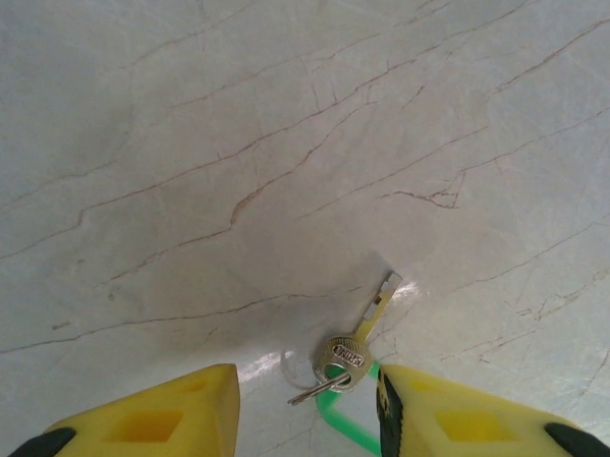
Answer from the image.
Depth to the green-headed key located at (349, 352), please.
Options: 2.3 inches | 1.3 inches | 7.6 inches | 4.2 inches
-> 4.2 inches
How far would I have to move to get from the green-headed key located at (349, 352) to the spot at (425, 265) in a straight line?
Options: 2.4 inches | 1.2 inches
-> 1.2 inches
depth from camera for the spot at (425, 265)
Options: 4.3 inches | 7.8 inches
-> 4.3 inches
